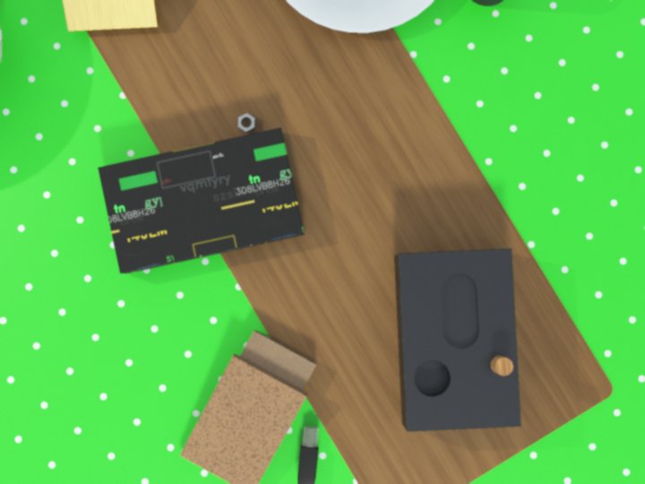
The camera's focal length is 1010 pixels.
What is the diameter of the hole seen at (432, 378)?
27 mm
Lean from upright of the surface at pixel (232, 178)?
90°
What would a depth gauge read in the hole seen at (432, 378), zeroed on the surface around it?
17 mm
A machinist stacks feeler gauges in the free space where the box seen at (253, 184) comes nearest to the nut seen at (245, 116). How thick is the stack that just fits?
6 mm
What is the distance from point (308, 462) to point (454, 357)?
140 mm
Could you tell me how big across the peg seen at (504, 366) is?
13 mm
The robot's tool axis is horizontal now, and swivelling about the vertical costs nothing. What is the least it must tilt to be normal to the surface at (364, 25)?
67°
